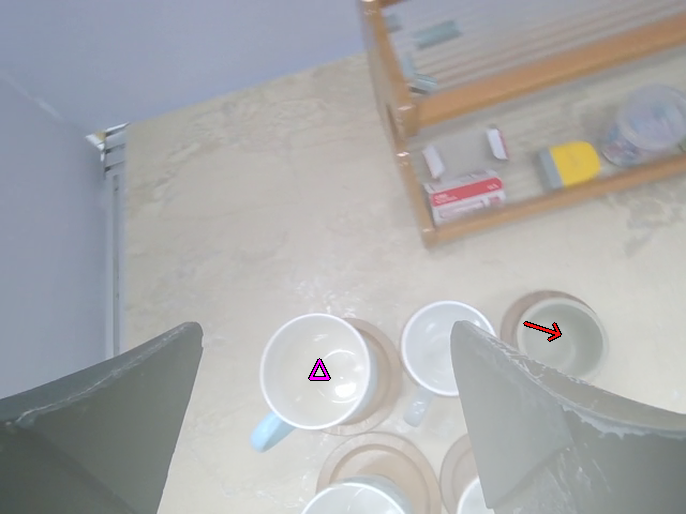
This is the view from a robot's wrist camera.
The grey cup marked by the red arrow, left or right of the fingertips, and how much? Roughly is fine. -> 20 centimeters right
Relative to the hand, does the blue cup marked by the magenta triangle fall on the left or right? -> left
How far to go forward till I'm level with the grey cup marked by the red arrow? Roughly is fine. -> 12 centimeters
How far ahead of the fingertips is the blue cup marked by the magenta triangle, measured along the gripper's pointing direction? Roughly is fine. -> 11 centimeters
